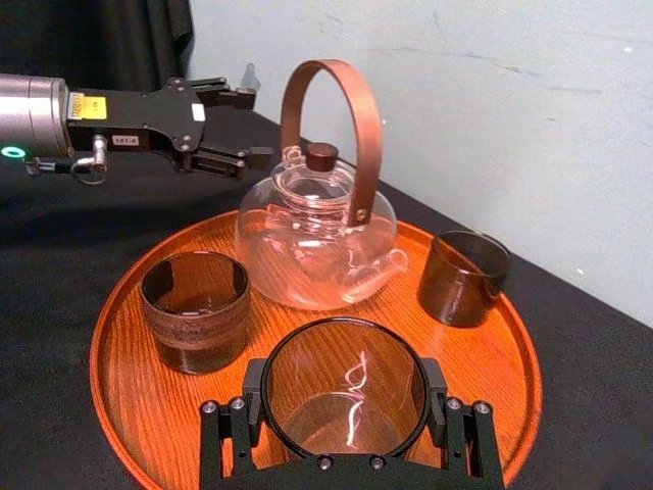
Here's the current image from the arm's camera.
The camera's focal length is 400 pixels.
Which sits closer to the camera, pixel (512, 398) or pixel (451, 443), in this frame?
pixel (451, 443)
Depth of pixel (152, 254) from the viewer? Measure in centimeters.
36cm
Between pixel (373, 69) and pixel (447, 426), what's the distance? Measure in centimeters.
50cm
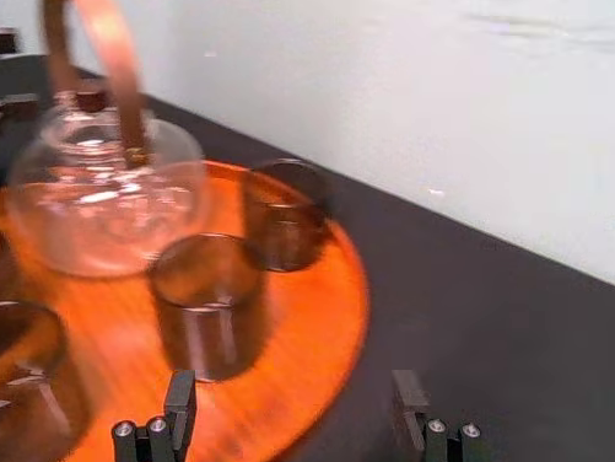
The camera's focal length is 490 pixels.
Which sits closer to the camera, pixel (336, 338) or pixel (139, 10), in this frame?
pixel (336, 338)
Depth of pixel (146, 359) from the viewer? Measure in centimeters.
29cm
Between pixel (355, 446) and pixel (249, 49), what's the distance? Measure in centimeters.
41cm
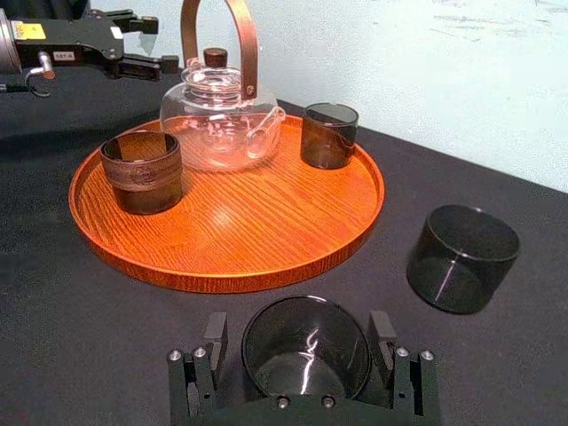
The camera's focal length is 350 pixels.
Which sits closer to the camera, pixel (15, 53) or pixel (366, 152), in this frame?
pixel (15, 53)
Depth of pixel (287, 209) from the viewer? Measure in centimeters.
36cm
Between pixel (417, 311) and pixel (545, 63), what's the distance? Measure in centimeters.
33cm
